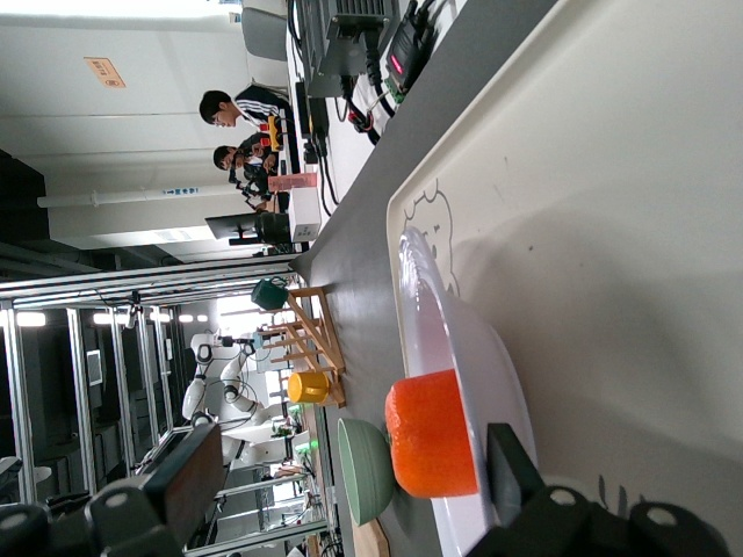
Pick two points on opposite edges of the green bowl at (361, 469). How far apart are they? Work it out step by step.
Actual size ~ 11.7 cm
Opposite edges: (357, 419), (376, 516)
Size in pixels = sqrt((376 - 357)**2 + (516 - 419)**2) = 99 px
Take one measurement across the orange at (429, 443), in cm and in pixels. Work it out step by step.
Actual size ~ 5.9 cm
Opposite edges: (417, 377), (439, 497)
Size in pixels = sqrt((439 - 417)**2 + (497 - 377)**2) = 122 px
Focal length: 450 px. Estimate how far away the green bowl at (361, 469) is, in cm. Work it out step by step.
Depth = focal length * actual size / size in pixels = 450 * 11.7 / 99 = 53.2 cm
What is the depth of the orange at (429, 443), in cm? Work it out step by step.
Depth = focal length * actual size / size in pixels = 450 * 5.9 / 122 = 21.8 cm
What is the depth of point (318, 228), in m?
1.116
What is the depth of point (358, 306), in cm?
68.3
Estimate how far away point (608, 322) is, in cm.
17.2
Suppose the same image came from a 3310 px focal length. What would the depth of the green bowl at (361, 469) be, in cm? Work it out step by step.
Depth = focal length * actual size / size in pixels = 3310 * 11.7 / 99 = 391.2 cm
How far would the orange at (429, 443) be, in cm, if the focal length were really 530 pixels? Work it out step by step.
Depth = focal length * actual size / size in pixels = 530 * 5.9 / 122 = 25.6 cm
